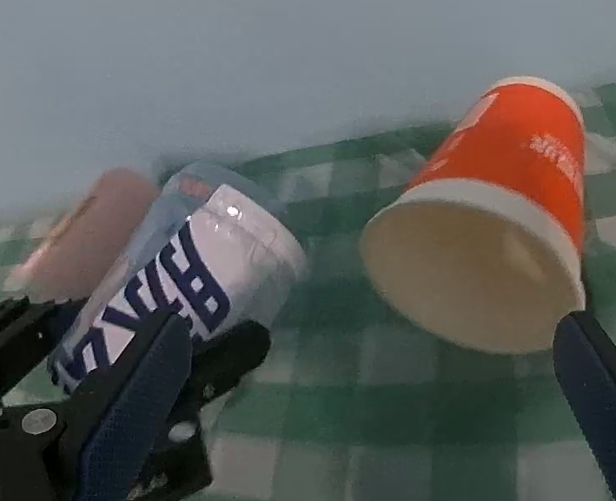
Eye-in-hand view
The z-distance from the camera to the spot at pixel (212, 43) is 30.2 cm.
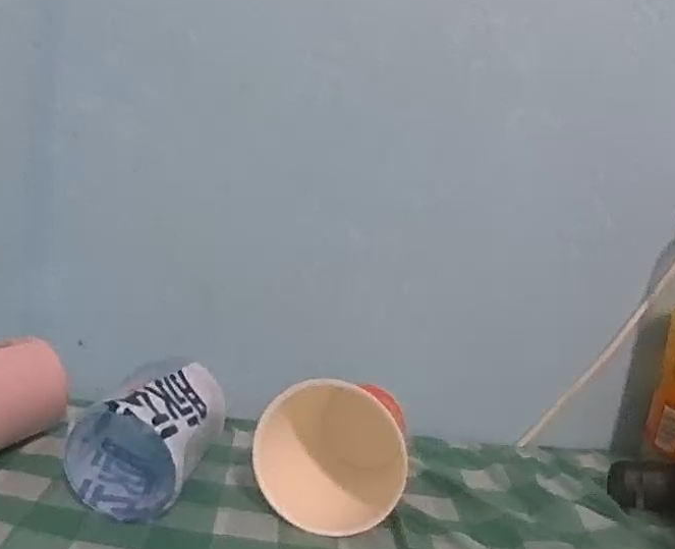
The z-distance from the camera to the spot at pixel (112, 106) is 45.0 cm.
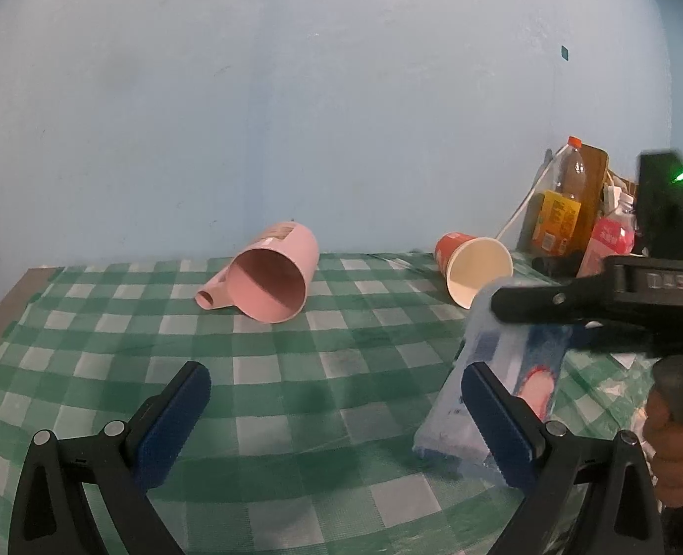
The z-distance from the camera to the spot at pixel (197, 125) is 29.7 cm.
